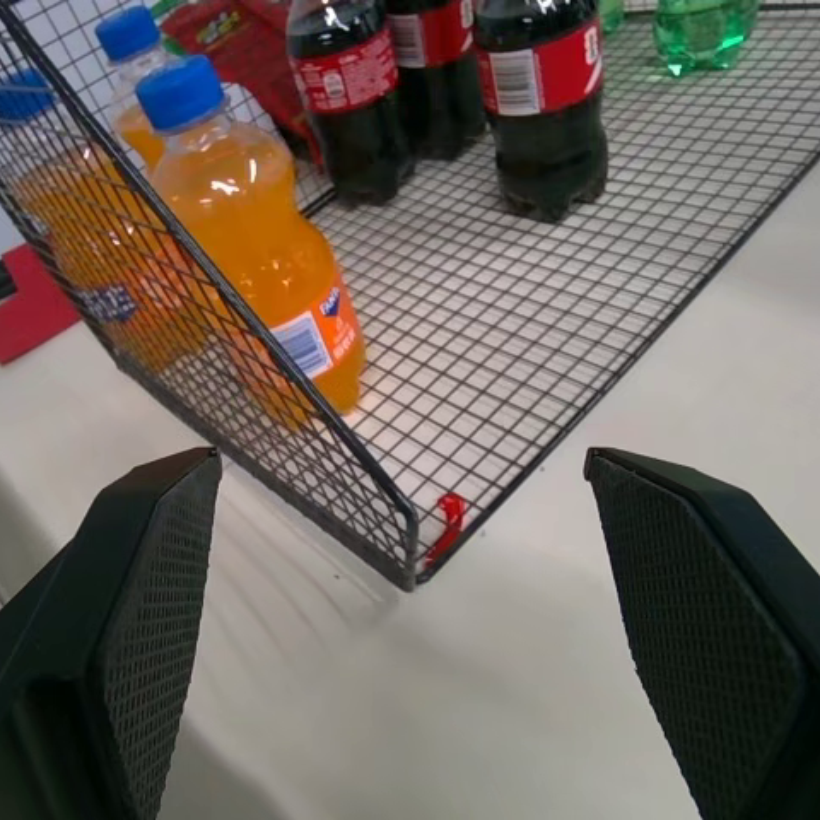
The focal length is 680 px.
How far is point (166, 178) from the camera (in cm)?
24.7
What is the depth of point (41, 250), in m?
0.347
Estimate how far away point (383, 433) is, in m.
0.309
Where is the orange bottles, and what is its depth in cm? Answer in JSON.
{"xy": [255, 257], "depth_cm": 25.9}
